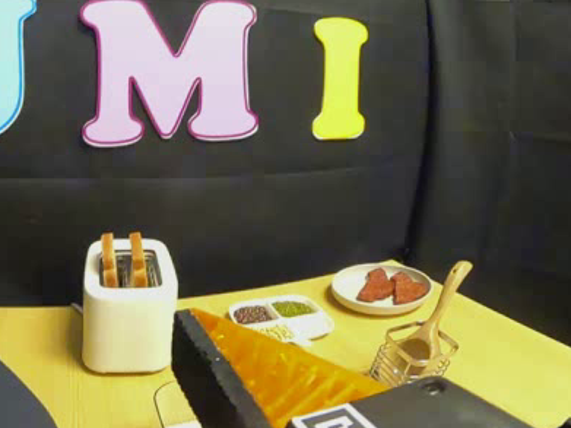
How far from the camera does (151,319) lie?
0.579m

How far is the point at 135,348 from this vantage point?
1.925ft

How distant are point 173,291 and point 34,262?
13.53 inches

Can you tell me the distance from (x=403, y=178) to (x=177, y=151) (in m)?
0.624

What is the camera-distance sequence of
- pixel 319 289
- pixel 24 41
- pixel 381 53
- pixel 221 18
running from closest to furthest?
pixel 24 41
pixel 221 18
pixel 319 289
pixel 381 53

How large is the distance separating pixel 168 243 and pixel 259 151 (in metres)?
0.272

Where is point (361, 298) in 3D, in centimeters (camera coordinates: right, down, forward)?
(15.6, 18.1, 87.5)

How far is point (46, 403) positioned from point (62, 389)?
0.040 m

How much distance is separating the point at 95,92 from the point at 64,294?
438 millimetres

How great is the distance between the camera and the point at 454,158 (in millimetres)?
1096

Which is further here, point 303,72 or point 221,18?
point 303,72

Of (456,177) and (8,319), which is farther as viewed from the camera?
(456,177)

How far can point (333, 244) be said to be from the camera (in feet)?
3.643

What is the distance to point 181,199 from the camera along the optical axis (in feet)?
2.867

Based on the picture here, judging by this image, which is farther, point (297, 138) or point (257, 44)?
point (297, 138)

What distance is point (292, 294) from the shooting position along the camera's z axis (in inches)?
36.43

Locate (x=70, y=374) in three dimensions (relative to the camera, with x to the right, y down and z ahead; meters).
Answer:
(-0.268, 0.272, 0.583)

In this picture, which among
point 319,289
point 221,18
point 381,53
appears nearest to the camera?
point 221,18

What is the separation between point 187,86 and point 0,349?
614 millimetres

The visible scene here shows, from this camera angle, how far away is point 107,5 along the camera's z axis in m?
0.705

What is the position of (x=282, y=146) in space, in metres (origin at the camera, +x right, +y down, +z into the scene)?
(-0.006, -0.154, 0.968)

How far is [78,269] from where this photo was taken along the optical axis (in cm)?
80.8

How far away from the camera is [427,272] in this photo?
110.4cm
